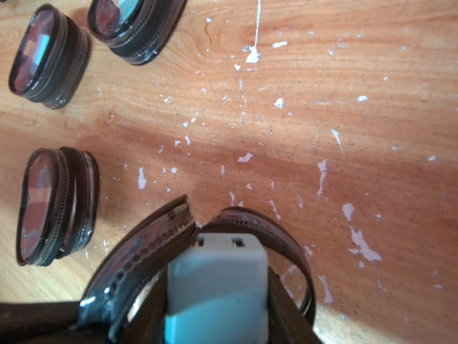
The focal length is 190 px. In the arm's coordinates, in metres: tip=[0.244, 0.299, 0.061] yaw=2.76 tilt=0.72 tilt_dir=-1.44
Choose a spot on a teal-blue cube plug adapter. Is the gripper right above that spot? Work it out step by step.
Teal-blue cube plug adapter: at (217, 268)
Going straight down, the gripper lands at: (220, 277)
Offset right in the picture ≈ 0.009 m
Offset up in the picture ≈ 0.011 m
Picture right, in the arm's axes = (cos(yaw), sin(yaw)) = (cos(2.76), sin(2.76)) = (-0.928, 0.372)
Picture up, in the arm's axes = (-sin(yaw), cos(yaw)) = (-0.372, -0.928)
Move = offset right × picture right + offset up × picture up = 0.009 × (-0.928, 0.372) + 0.011 × (-0.372, -0.928) = (-0.012, -0.007) m
Target = tip + move = (0.244, 0.299) + (-0.012, -0.007) = (0.232, 0.292) m
Length of the move = √((-0.012)² + (-0.007)²) = 0.014 m
Lined up (within 0.02 m)? 0.014 < 0.02, so yes
